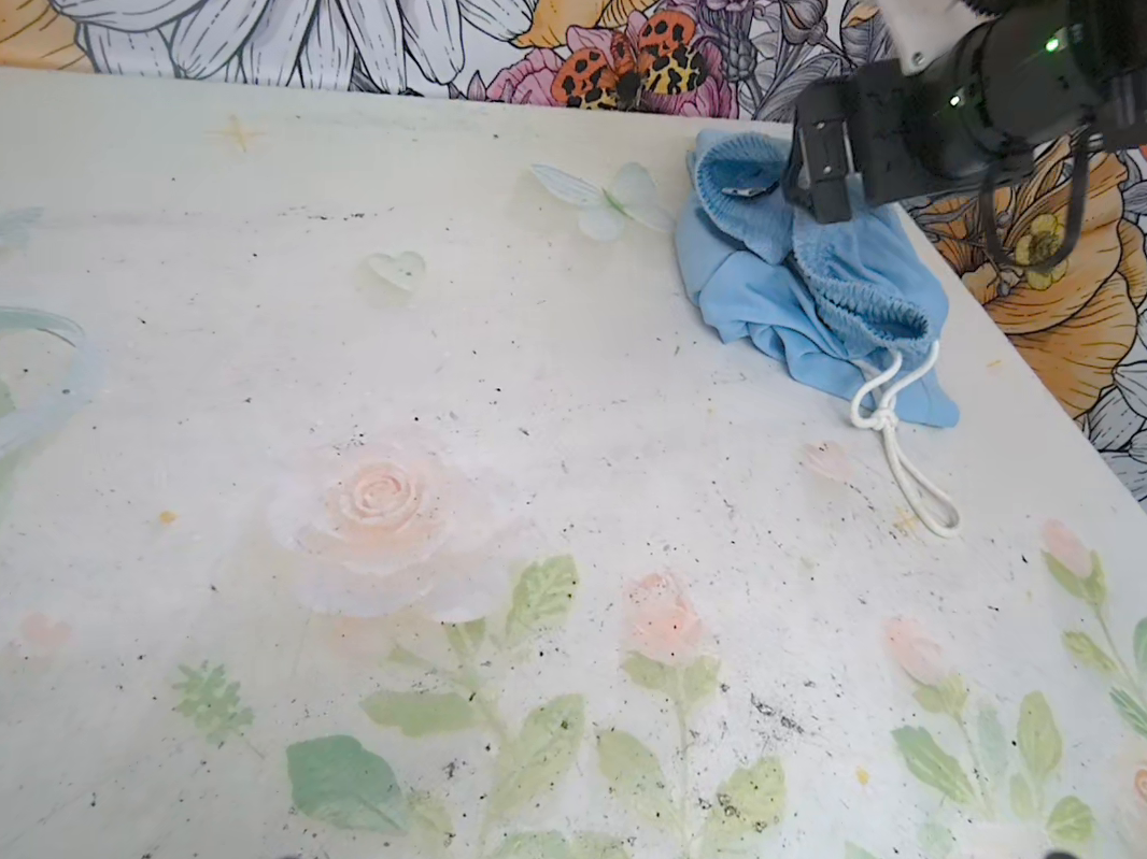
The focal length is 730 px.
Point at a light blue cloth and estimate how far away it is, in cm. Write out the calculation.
Pixel: (827, 291)
Edge pixels: (687, 203), (933, 343)
Size in pixels = √((933 − 687)² + (343 − 203)²) = 283 px
Physical size ≈ 21.3 cm
Distance from the camera = focal length × physical size / size in pixels = 730 × 21.3 / 283 = 54.9 cm
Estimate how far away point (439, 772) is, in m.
0.303
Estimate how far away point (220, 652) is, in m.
0.298
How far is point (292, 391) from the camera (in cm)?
37.4
